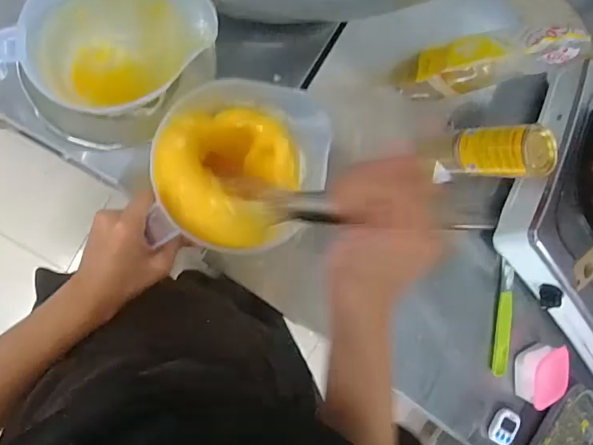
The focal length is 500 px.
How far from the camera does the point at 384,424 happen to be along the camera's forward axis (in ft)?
1.125

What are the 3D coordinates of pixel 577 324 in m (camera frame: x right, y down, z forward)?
(0.523, 0.146, 0.775)

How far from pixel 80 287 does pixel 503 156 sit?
0.557m

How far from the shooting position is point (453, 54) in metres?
0.616

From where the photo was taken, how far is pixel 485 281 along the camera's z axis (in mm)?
778

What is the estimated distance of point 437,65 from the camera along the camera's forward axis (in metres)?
0.652

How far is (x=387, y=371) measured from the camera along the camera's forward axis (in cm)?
33.8

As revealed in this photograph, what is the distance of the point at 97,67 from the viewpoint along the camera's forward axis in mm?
531

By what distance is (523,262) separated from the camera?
73.2 cm

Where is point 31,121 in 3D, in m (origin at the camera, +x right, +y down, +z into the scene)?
(-0.302, -0.130, 0.517)

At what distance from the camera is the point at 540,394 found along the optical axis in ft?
2.517

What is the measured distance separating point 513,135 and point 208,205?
438 millimetres

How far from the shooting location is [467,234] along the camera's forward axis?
2.484 feet

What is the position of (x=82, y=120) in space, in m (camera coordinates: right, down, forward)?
(-0.234, -0.122, 0.516)
